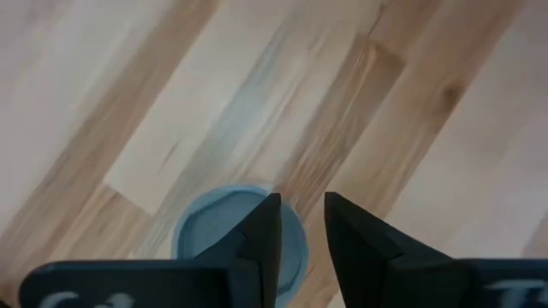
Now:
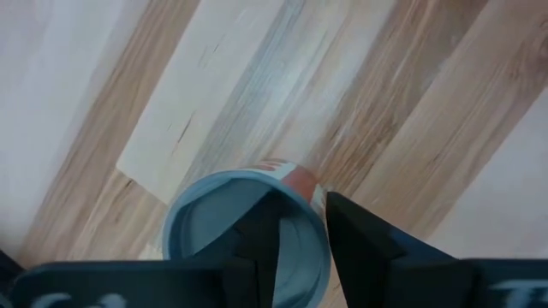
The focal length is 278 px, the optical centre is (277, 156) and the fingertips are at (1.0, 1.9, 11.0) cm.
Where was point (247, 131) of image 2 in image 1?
[228, 152]
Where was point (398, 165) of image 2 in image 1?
[349, 179]
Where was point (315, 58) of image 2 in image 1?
[286, 96]
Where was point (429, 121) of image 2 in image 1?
[371, 145]
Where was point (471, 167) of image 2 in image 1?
[400, 180]
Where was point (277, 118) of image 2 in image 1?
[255, 142]
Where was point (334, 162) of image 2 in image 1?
[300, 178]
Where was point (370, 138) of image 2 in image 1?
[328, 158]
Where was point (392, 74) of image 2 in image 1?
[344, 111]
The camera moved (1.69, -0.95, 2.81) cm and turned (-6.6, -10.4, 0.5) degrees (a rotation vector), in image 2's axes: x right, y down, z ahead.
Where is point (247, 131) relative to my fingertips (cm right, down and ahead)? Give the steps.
In image 1: (228, 152)
Lens distortion: small
Without the rotation = (228, 152) rotated by (6.6, 10.4, -0.5) degrees = (279, 120)
Parallax in x = 279 - 247 = 32 px
Pixels from centre = 279 - 277 = 2 px
Depth = (focal length * move right - pixels from centre * move ahead) / parallax = (278 * 1.69 - 2 * 2.81) / 32 = (469.82 - 5.62) / 32 = 464.2 / 32 = 14.5 cm
Right of the camera = (x - centre x) * depth / focal length = (247 - 277) * 14.5 / 278 = -1.6 cm
Down from the camera = (y - centre y) * depth / focal length = (131 - 156) * 14.5 / 278 = -1.3 cm
From the fingertips = (right, down, depth) - fingertips = (-1.6, -1.3, 14.5) - (1.0, 1.9, 11.0) = (-2.6, -3.2, 3.5) cm
Would the fingertips close on that exact spot? no
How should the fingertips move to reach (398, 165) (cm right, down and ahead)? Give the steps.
In image 1: (349, 179)
Lens distortion: small
Without the rotation = (349, 179) rotated by (6.6, 10.4, -0.5) degrees = (406, 146)
Parallax in y = 146 - 165 = -19 px
Pixels from centre = 146 - 156 = -10 px
Depth = (focal length * move down - pixels from centre * move ahead) / parallax = (278 * (-0.95) - (-10) * 2.81) / (-19) = (-264.1 - (-28.1)) / (-19) = -236 / (-19) = 12.4 cm
Right of the camera = (x - centre x) * depth / focal length = (398 - 277) * 12.4 / 278 = 5.4 cm
Down from the camera = (y - centre y) * depth / focal length = (165 - 156) * 12.4 / 278 = 0.4 cm
From the fingertips = (right, down, depth) - fingertips = (5.4, 0.4, 12.4) - (1.0, 1.9, 11.0) = (4.4, -1.5, 1.4) cm
Would the fingertips close on that exact spot? no
